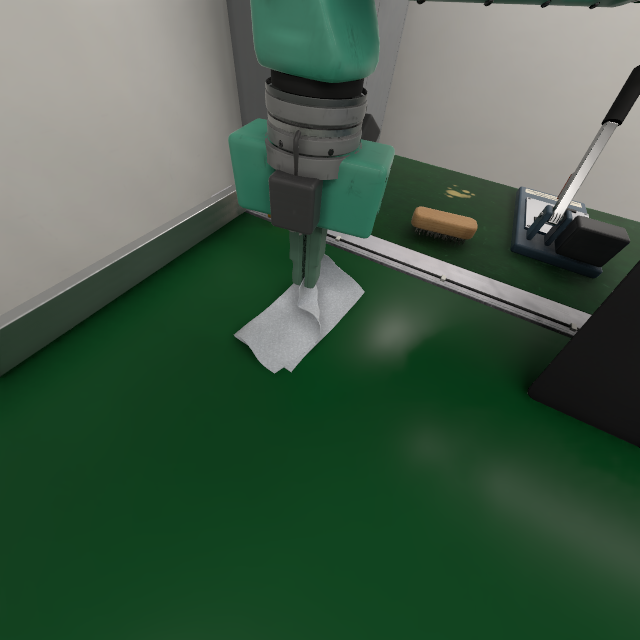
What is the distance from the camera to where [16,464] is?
19.6cm

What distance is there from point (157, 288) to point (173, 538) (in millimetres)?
249

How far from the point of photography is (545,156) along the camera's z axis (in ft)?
5.702

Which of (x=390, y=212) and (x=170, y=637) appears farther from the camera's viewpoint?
(x=390, y=212)

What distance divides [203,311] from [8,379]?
0.558 ft

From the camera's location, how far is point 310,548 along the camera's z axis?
180 mm

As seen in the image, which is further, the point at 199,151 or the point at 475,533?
the point at 199,151

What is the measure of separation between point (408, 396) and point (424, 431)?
0.033 meters

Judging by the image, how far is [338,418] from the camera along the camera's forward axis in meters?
0.236

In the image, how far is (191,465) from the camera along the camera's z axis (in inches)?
8.06

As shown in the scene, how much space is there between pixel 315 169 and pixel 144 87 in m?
1.154

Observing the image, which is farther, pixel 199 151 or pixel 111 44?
pixel 199 151

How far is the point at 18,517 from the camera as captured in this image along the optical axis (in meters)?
0.178

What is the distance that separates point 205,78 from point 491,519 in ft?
4.994

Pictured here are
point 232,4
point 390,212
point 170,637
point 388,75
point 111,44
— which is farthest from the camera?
point 388,75

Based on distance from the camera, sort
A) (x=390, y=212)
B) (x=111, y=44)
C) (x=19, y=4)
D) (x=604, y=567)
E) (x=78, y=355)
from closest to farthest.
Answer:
(x=604, y=567) → (x=78, y=355) → (x=390, y=212) → (x=19, y=4) → (x=111, y=44)

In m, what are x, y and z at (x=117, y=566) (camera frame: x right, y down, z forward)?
(-0.128, 0.156, 0.167)

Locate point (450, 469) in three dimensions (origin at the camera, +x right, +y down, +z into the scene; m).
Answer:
(0.107, 0.123, 0.217)

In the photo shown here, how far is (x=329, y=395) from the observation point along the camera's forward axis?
0.816 ft

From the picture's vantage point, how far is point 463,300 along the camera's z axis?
13.52 inches

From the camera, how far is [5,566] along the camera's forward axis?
6.43 inches

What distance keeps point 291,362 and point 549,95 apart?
2332mm

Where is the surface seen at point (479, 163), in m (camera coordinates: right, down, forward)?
(1.161, -1.139, 1.925)
